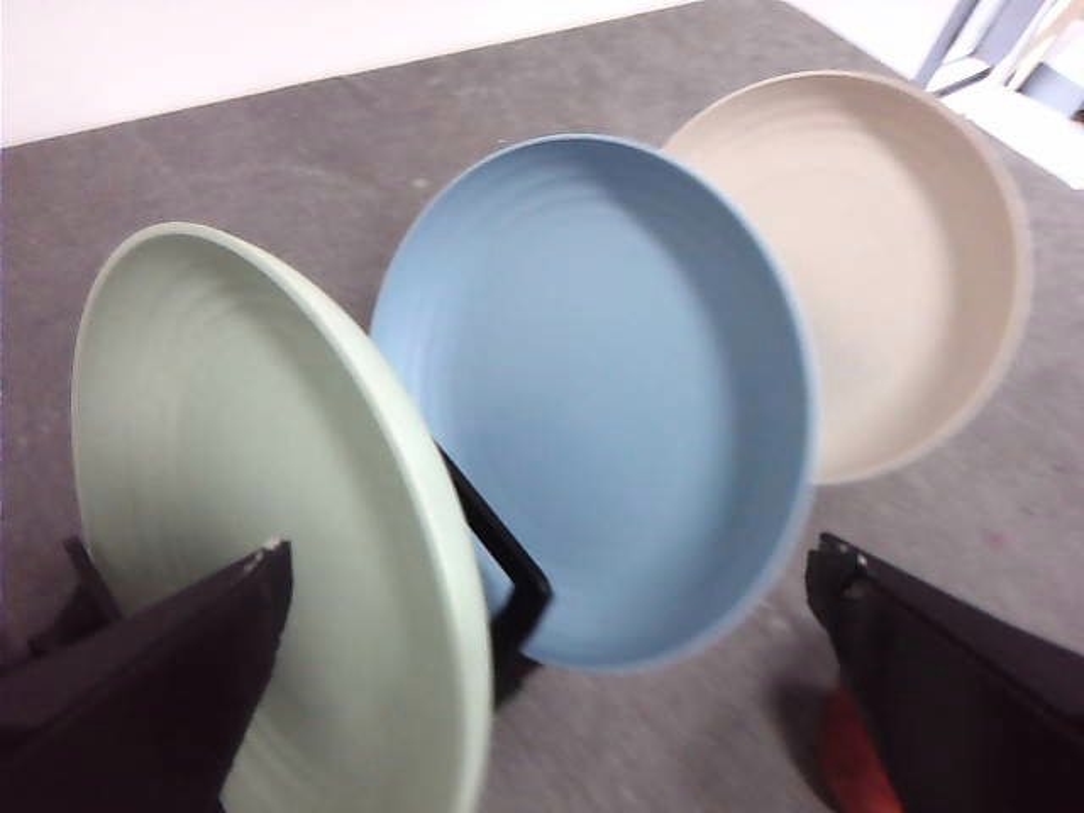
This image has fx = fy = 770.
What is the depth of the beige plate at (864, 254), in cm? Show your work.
True size ≈ 19.4 cm
Edges: (795, 73), (959, 428)
Size in pixels = √((959 − 795)² + (428 − 73)²) = 391 px
Depth = focal length × true size / size in pixels = 770 × 19.4 / 391 = 38.2 cm
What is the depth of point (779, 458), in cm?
25.5
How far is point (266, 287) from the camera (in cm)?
21.1
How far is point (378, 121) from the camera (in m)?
0.59
